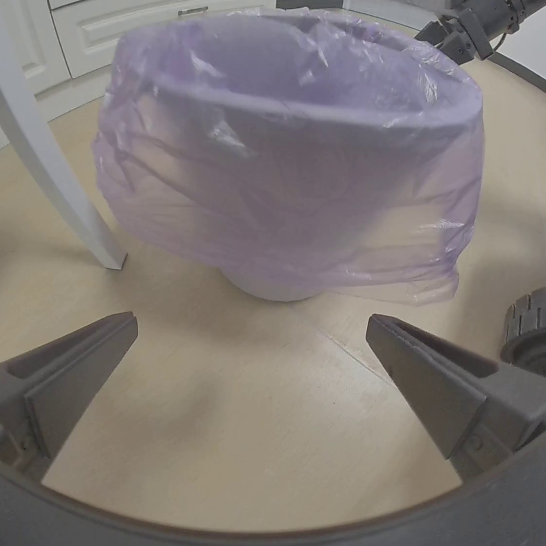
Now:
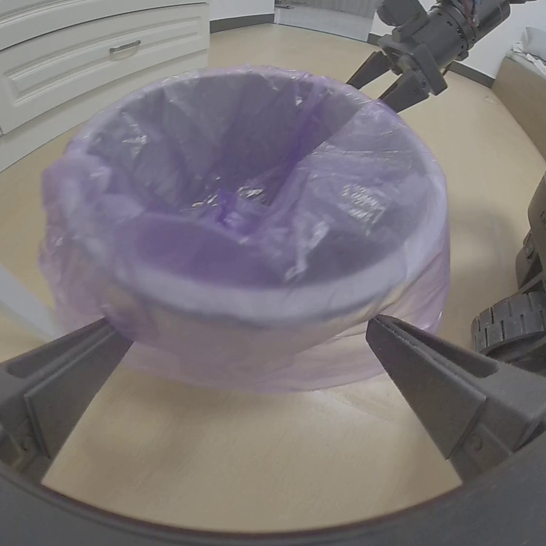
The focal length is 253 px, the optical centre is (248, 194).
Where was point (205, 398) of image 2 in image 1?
[219, 326]
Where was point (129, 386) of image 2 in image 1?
[148, 301]
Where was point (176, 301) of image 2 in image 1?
[215, 93]
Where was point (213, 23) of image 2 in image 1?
[280, 1]
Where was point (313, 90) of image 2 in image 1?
[365, 33]
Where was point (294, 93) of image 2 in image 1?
[348, 35]
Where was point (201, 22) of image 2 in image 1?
out of view
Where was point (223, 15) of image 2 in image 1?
out of view
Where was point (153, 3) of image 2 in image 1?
out of view
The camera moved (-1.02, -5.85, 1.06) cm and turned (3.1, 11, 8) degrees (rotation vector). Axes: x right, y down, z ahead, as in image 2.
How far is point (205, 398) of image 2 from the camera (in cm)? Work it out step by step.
In image 1: (219, 326)
Lens distortion: too large to triangulate
Estimated depth ≈ 22.2 cm
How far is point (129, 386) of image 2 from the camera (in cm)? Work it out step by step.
In image 1: (148, 301)
Lens distortion: too large to triangulate
Estimated depth ≈ 22.1 cm
